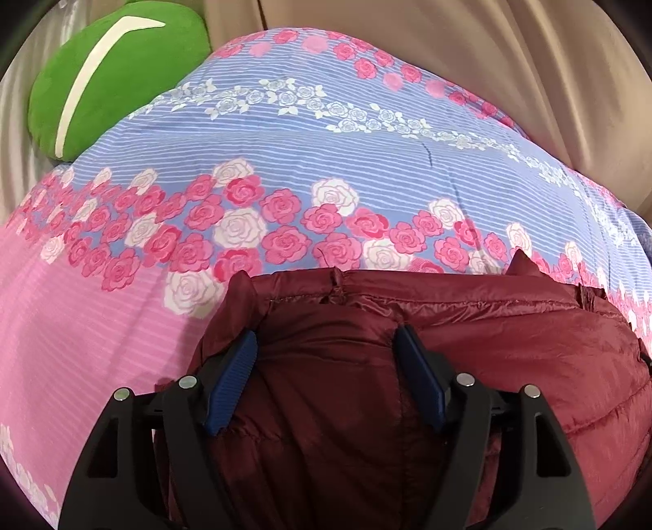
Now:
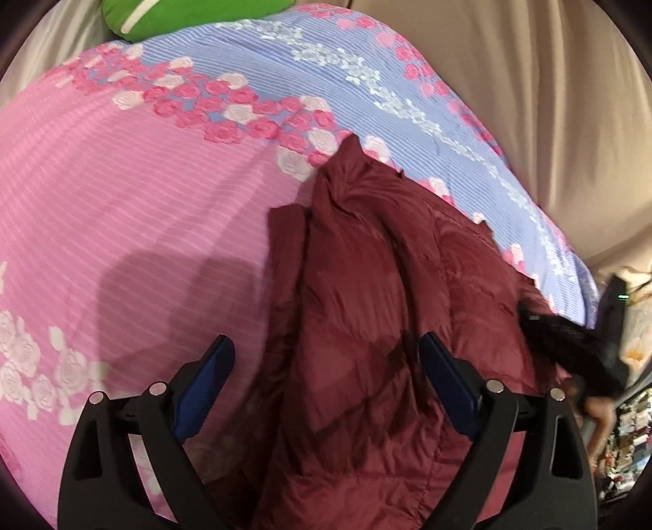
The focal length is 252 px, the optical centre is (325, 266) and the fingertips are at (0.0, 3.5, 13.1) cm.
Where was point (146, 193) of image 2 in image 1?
[63, 376]
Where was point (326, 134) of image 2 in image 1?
[244, 214]
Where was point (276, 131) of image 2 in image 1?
[173, 244]
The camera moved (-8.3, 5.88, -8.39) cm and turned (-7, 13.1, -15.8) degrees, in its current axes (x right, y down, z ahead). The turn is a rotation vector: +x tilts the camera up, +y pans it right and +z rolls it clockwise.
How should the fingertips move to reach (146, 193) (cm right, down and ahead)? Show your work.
In image 1: (63, 376)
Lens distortion: too large to triangulate
Depth ≈ 12.9 cm
Right of the camera ≈ -11.6 cm
Down from the camera ≈ -4.7 cm
From the fingertips = (right, down, depth) − fingertips = (-11.6, -4.7, 12.9) − (0.0, 3.5, 13.1) = (-11.6, -8.2, -0.2) cm
Between the fingers? no
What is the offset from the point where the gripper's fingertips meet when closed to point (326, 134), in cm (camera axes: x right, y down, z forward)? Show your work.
In image 1: (244, 214)
Lens distortion: large, but it mostly cancels out here
With the camera's turn undone = (244, 214) rotated by (7, -13.1, 15.8) degrees = (195, 142)
Shift in x = 195 − 326 = -131 px
Pixels from centre = 195 − 325 = -130 px
Depth = (focal length × move right − pixels from centre × move ahead) / shift = (252 × (-8.3) − (-130) × (-8.39)) / (-131) = (-2091.6 − 1090.7) / (-131) = -3182.3 / (-131) = 24.3 cm
Right of the camera ≈ 0.2 cm
Down from the camera ≈ -14.1 cm
From the fingertips = (right, down, depth) − fingertips = (0.2, -14.1, 24.3) − (0.0, 3.5, 13.1) = (0.2, -17.6, 11.2) cm
Between the fingers? no
